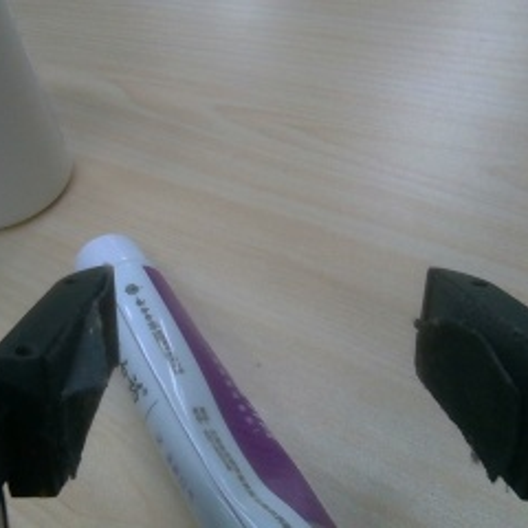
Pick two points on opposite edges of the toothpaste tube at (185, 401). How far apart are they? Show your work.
True size ≈ 2.9 cm
Opposite edges: (148, 428), (227, 372)
Size in pixels = √((227 - 148)² + (428 - 372)²) = 97 px
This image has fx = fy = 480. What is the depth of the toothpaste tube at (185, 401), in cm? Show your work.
Distance = focal length · true size / size in pixels = 480 · 2.9 / 97 = 14.4 cm
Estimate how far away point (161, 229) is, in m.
0.220
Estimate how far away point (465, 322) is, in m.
0.084
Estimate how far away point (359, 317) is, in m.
0.178
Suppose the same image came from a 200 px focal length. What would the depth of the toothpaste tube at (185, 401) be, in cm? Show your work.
Distance = focal length · true size / size in pixels = 200 · 2.9 / 97 = 6.0 cm
